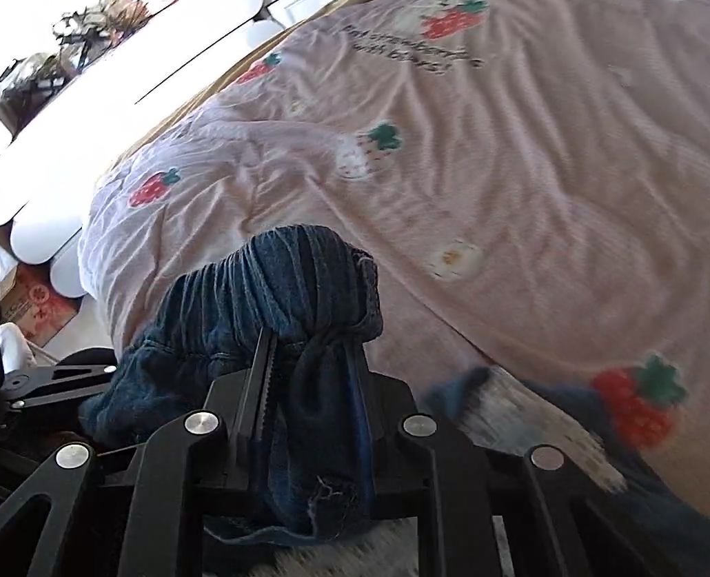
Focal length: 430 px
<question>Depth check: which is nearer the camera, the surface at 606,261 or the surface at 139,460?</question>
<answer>surface at 139,460</answer>
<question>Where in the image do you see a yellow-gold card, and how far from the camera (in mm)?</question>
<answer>no yellow-gold card visible</answer>
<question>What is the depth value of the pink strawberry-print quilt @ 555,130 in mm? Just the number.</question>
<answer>299</answer>
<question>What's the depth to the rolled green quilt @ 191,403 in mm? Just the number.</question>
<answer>can't see any rolled green quilt</answer>
